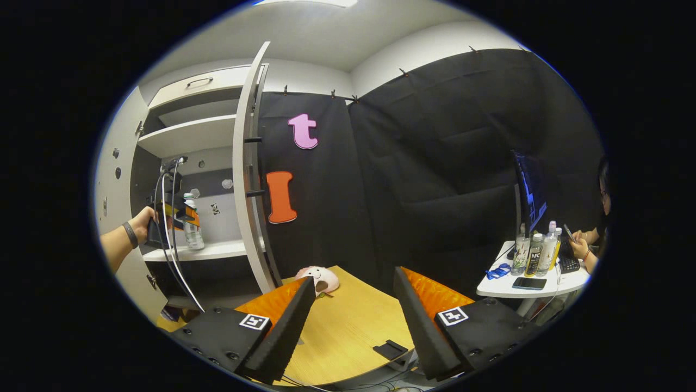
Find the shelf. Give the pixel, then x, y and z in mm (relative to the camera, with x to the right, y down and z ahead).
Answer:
(217, 250), at (-429, 187, 429)

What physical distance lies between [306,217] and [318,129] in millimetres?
698

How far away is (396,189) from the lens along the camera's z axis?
3.589 ft

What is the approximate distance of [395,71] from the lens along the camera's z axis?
4.534 ft

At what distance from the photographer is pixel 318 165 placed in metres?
1.125

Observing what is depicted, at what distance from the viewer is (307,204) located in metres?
1.074

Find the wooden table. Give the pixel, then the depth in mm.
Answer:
(348,326), 517 mm

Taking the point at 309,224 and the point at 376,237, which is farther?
the point at 376,237

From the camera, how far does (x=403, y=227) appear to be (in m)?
1.087

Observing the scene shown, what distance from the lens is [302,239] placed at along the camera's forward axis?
41.27 inches

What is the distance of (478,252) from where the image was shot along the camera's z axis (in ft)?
2.289

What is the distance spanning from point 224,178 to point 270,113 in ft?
2.040

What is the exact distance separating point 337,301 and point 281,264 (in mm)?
461

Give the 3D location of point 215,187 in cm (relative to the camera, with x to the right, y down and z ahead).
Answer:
(-64.1, -6.8, 65.3)

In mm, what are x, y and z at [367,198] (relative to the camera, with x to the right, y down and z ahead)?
(137, -10, 1286)

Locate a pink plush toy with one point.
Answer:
[319,279]

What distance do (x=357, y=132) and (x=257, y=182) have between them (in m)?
1.042

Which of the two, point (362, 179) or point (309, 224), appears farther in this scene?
point (362, 179)

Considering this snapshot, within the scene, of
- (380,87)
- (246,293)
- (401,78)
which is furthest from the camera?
(380,87)

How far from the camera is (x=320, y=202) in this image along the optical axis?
1119mm
